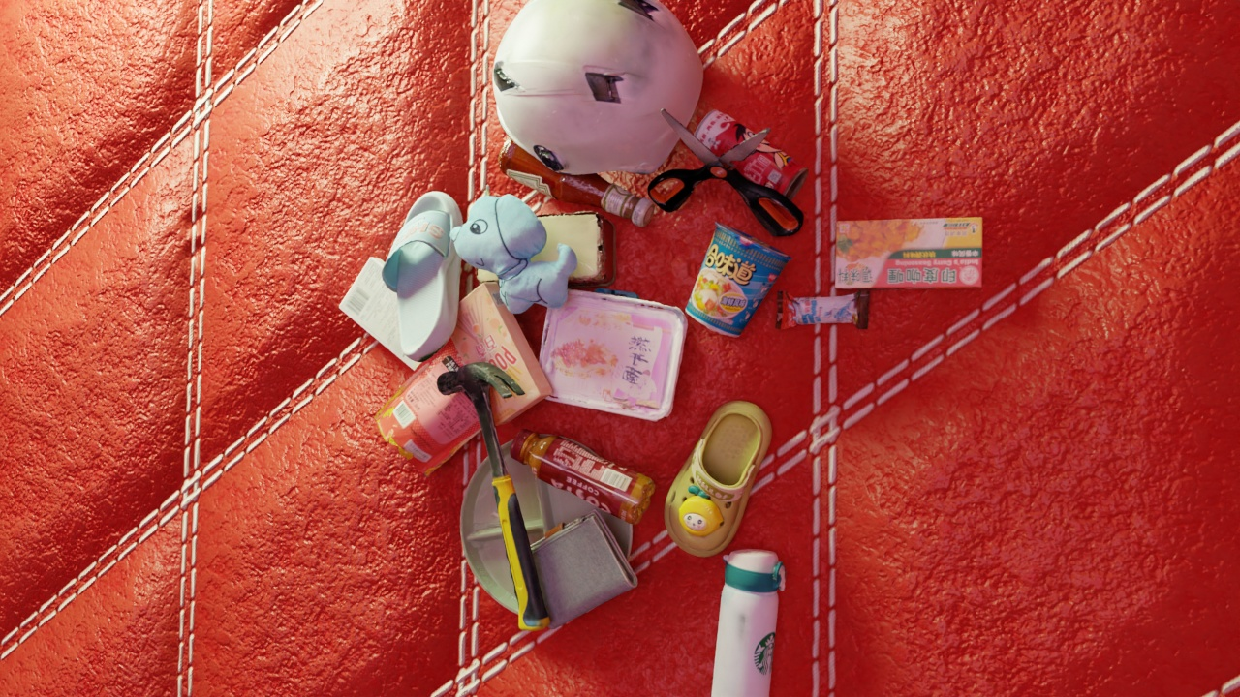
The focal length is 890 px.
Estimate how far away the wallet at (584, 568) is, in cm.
105.8
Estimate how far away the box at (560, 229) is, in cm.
109.5
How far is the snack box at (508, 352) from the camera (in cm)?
108.1
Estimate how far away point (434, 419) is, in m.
1.10
